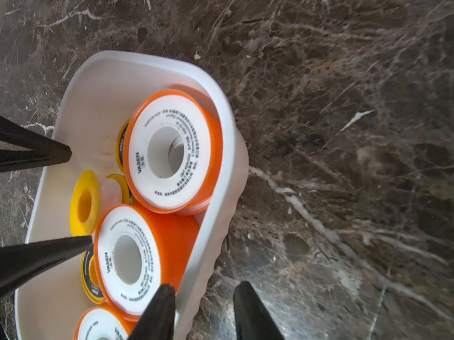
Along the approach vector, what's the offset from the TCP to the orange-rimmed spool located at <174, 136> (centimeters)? 6.6 centimeters.
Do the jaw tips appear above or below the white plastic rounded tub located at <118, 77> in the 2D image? The jaw tips appear below the white plastic rounded tub located at <118, 77> in the 2D image.
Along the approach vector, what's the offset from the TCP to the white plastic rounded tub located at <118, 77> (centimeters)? 10.8 centimeters.
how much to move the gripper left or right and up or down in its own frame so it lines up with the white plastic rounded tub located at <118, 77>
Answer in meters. Move 0.068 meters to the left and 0.083 meters up.
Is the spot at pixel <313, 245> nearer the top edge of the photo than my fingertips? Yes.
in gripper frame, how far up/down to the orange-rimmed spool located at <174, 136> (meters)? The gripper's vertical error to the orange-rimmed spool located at <174, 136>, expressed in its own frame, is 0.052 meters up.
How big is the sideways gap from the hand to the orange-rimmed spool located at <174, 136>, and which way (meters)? 0.021 meters to the left, roughly.
